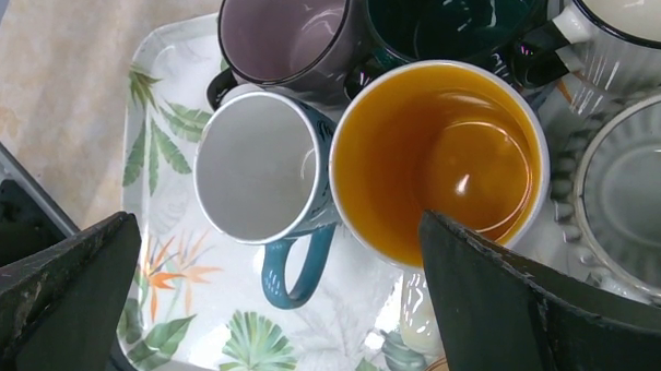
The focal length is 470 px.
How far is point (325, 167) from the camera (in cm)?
23.2
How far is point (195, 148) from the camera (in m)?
0.41
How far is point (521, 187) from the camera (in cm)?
27.6
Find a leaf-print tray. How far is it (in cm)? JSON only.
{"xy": [315, 359], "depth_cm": 33.8}
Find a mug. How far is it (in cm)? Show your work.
Pixel: (266, 136)
Endpoints: (262, 92), (268, 299)
Span in the image = √((268 - 262)² + (299 - 92)²) = 207 px
Real span ≈ 11.3 cm
Depth = focal length · real span / span in the image = 470 · 11.3 / 207 = 25.7 cm
